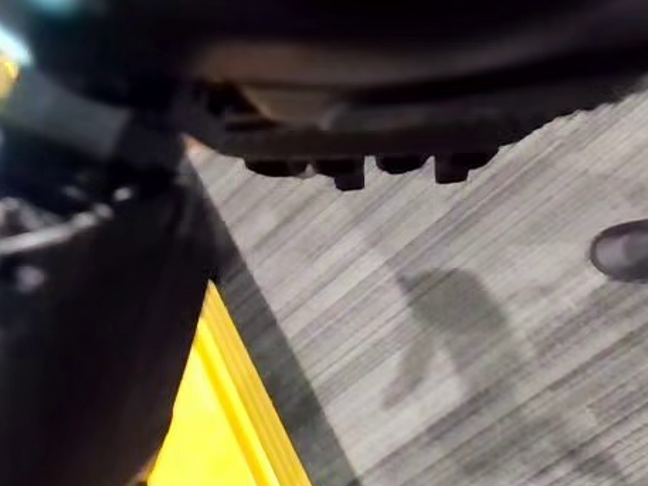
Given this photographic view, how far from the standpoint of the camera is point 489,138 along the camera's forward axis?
66 millimetres

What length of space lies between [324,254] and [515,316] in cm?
29.3

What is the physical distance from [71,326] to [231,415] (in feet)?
1.387

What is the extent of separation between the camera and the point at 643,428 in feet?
1.644

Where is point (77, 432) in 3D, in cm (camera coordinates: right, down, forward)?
(-3.0, 2.3, 5.1)

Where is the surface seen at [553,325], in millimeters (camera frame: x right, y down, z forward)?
(299, 108, 550)

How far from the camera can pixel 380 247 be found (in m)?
0.651

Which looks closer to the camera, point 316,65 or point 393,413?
point 316,65

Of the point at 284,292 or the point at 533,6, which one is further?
the point at 284,292

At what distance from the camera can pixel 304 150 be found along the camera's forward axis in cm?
6.4

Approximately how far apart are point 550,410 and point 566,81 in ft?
1.977

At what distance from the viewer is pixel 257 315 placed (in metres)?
0.724

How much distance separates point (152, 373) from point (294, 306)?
0.646m

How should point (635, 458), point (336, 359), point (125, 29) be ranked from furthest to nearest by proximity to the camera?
point (336, 359) > point (635, 458) > point (125, 29)

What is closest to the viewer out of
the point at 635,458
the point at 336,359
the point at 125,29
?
the point at 125,29

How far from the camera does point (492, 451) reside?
0.563 meters

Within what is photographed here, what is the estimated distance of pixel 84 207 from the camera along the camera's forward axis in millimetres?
47

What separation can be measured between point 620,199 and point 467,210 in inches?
7.22

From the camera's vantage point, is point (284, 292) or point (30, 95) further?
point (284, 292)

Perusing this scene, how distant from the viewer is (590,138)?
1.822ft

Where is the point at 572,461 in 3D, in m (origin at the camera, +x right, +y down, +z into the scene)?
(0.311, 0.274, 0.526)

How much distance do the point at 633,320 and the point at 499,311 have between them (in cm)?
15.1

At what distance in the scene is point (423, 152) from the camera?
0.070m
